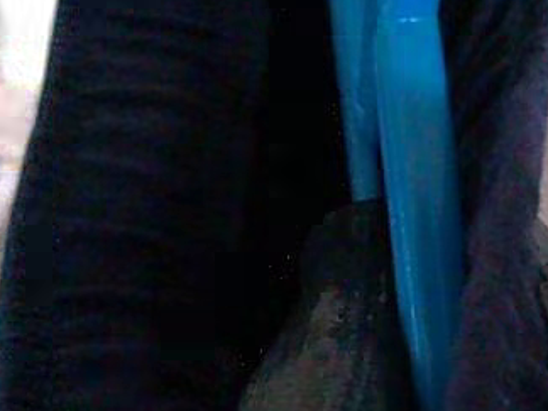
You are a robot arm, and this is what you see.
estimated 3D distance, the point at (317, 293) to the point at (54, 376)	5.1 cm.
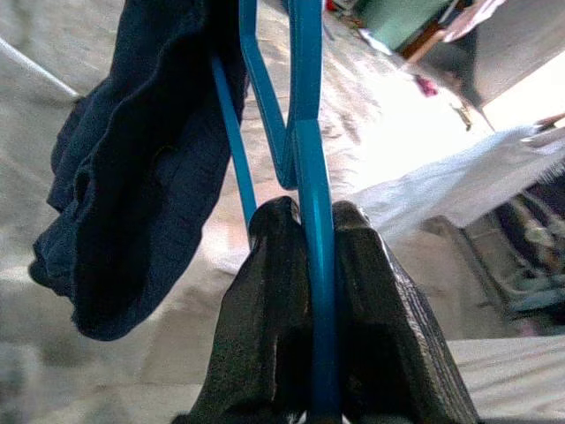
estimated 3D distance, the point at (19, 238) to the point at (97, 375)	31.6 cm.
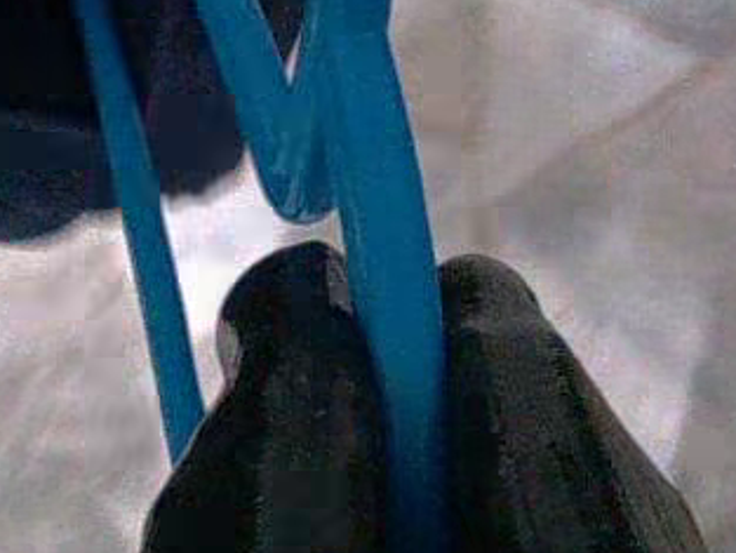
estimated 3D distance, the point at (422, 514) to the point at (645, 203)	62.4 cm.
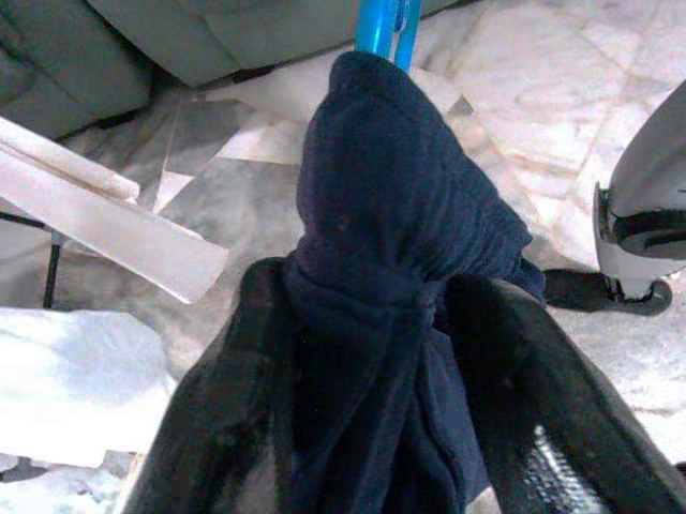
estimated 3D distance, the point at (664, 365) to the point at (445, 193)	74.8 cm.
